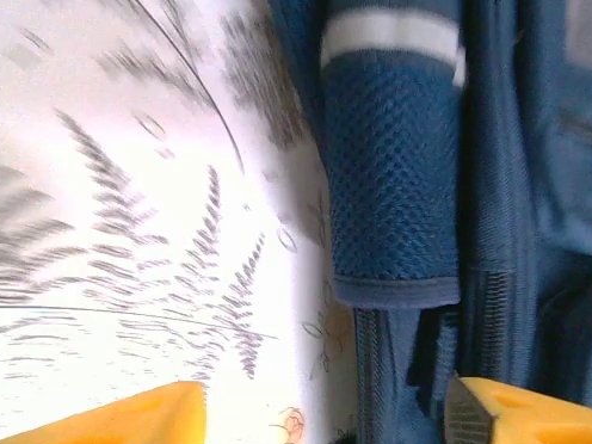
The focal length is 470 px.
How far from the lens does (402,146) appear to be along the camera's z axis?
5.19 inches

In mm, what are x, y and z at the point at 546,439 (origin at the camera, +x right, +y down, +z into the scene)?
(38, 33, 67)

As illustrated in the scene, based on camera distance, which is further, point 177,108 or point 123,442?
point 177,108

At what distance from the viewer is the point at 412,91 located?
13.1cm

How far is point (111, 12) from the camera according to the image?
0.431ft

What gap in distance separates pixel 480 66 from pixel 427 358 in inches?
3.81

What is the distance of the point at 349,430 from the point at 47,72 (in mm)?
162

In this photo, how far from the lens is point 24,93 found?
119 mm

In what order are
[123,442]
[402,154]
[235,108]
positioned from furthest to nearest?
[235,108], [402,154], [123,442]

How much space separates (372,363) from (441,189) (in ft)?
0.186

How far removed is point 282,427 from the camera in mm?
165

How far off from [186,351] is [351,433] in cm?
8.4

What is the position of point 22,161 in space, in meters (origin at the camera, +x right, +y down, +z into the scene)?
(-0.068, -0.015, 0.119)

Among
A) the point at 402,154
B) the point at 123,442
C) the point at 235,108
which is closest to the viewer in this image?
the point at 123,442

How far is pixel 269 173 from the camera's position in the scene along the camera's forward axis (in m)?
0.162

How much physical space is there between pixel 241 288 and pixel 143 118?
0.200ft

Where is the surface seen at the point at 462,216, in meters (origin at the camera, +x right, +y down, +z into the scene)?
(0.054, -0.002, 0.149)

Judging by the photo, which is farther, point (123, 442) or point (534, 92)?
point (534, 92)

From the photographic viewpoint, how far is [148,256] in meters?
0.137

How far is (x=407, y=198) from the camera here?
132mm

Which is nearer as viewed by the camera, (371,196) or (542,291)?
(371,196)

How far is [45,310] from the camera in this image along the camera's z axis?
0.122 metres

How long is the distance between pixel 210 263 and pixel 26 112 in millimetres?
64
